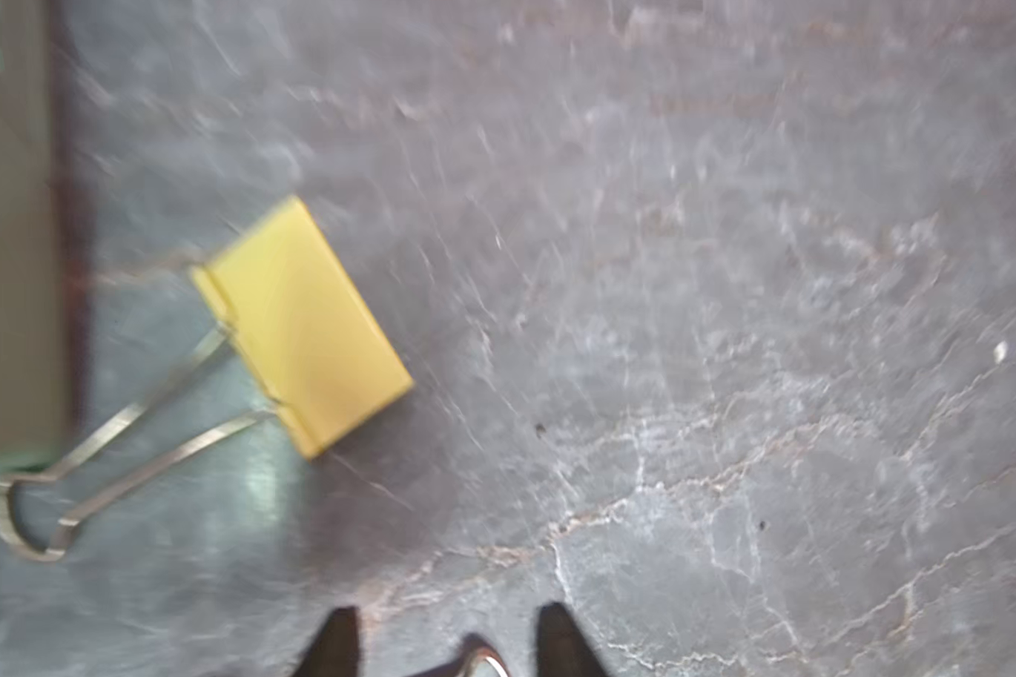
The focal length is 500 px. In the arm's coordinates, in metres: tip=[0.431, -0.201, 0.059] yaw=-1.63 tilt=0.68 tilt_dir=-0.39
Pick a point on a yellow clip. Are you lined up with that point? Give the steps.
Yellow clip: at (277, 288)
Going straight down, the gripper lands at: (406, 566)
Error right in the image ≈ -0.036 m
Error up in the image ≈ 0.066 m
Image right, in the arm's axes = (cos(yaw), sin(yaw)) = (cos(-1.63), sin(-1.63)) = (-0.059, -0.998)
Image up, in the arm's axes = (-sin(yaw), cos(yaw)) = (0.998, -0.059)
Move = error right * image right + error up * image up = -0.036 * (-0.059, -0.998) + 0.066 * (0.998, -0.059) = (0.068, 0.032) m
Goal = tip + move = (0.431, -0.201) + (0.068, 0.032) = (0.499, -0.169) m
Length of the move = sqrt(0.068^2 + 0.032^2) = 0.075 m
Lined up (within 0.02 m)? 0.075 >= 0.02, so no
